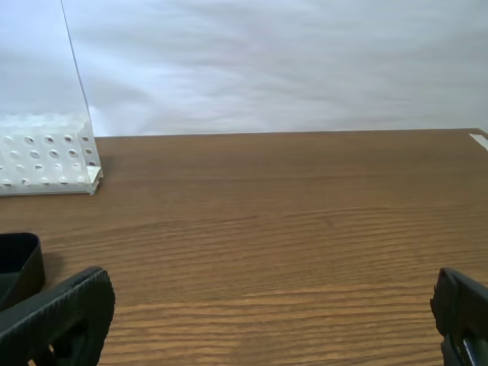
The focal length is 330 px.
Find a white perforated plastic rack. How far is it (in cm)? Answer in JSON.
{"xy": [19, 154], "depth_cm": 39.3}
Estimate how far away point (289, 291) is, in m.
0.32
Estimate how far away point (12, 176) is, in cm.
40.6
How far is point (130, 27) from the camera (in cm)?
51.0
